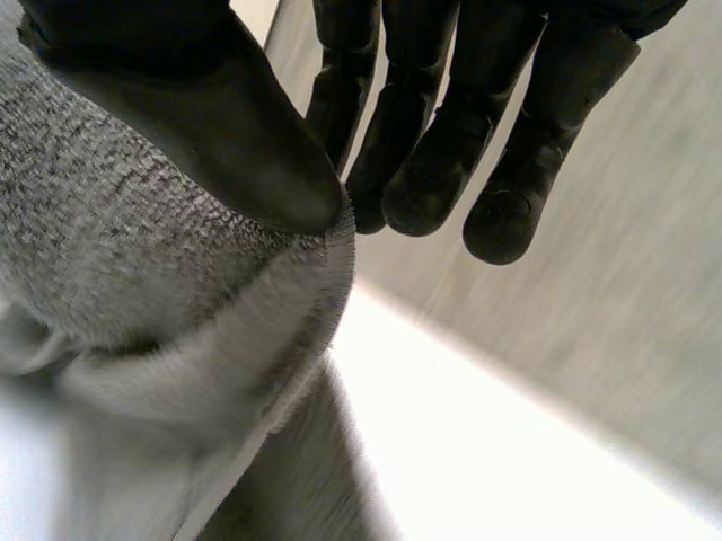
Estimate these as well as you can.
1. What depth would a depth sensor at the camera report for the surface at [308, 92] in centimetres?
Around 88.0 cm.
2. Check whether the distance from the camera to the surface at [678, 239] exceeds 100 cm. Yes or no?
no
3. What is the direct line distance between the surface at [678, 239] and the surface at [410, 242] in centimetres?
Around 37.4 cm.
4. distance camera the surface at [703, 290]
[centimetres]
About 53.7 cm from the camera.
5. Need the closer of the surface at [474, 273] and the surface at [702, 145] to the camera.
The surface at [702, 145] is nearer.
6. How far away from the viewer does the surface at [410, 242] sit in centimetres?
I'd estimate 75.6 cm.
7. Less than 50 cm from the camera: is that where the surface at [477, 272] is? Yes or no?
no
